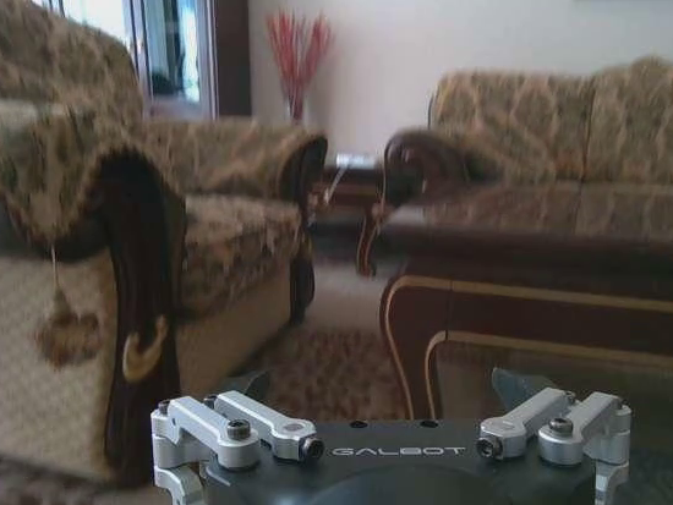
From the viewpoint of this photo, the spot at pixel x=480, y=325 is 80.7 centimeters away.
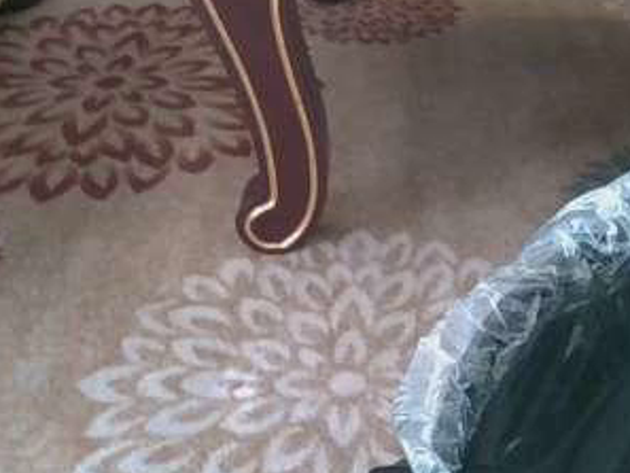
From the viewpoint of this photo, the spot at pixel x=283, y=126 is 79.9 centimeters away.
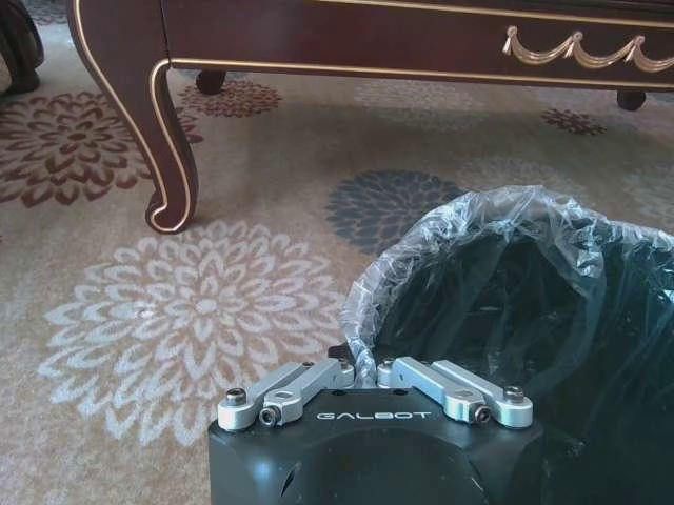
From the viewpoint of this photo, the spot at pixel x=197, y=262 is 73.2 centimeters away.
